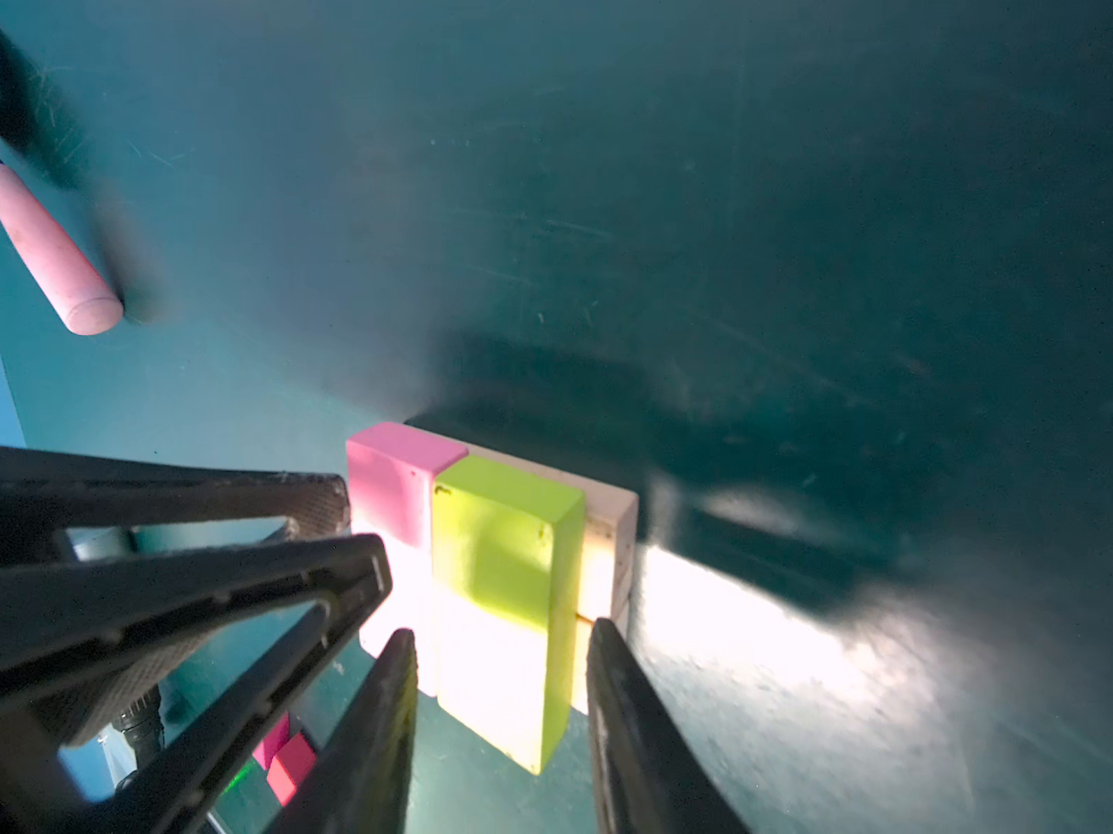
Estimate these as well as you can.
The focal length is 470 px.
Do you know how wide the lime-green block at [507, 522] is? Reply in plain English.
Looks like 3.3 cm.
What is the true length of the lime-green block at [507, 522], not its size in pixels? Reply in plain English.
That's around 6.1 cm.
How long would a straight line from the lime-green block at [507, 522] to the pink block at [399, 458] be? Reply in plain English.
Approximately 3.1 cm.
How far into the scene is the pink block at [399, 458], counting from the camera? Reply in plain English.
It's 10.9 cm away.
